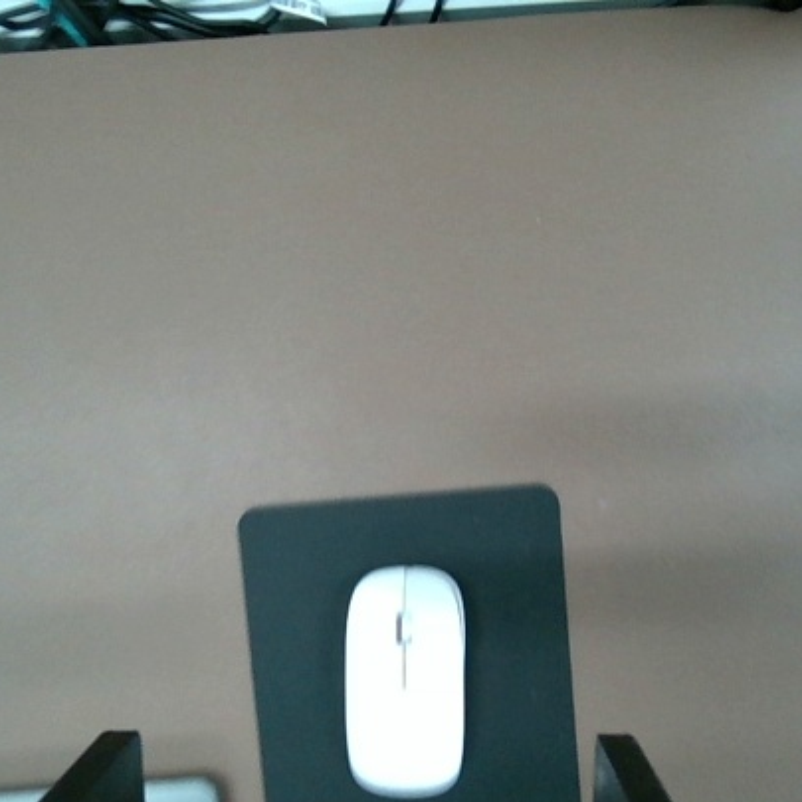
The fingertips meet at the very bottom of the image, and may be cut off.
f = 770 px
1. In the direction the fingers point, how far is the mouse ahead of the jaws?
about 7.7 inches
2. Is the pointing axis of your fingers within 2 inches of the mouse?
yes
